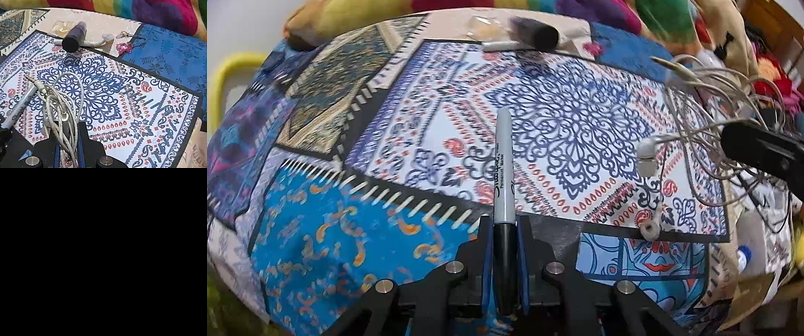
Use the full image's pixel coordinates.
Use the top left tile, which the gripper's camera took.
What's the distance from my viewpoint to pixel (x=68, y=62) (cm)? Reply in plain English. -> From the look of it, pixel (x=68, y=62) is 26.8 centimeters from the camera.
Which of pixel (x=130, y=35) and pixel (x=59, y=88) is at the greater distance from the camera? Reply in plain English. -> For pixel (x=130, y=35) versus pixel (x=59, y=88), the deeper object is pixel (x=130, y=35).
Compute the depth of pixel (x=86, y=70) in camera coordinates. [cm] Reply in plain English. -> Looking through the camera, pixel (x=86, y=70) is about 25.4 centimeters away.
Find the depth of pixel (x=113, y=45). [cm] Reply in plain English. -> The z-distance from the camera to pixel (x=113, y=45) is 28.0 centimeters.
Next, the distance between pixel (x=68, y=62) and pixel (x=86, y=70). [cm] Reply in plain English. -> The distance of pixel (x=68, y=62) from pixel (x=86, y=70) is about 3.6 centimeters.
